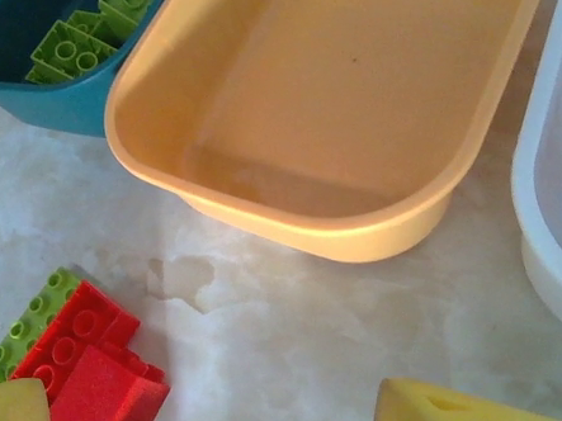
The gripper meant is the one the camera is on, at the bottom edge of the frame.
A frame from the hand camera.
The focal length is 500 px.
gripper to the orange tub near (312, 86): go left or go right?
Right

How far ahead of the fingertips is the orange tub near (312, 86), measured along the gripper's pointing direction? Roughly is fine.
21cm

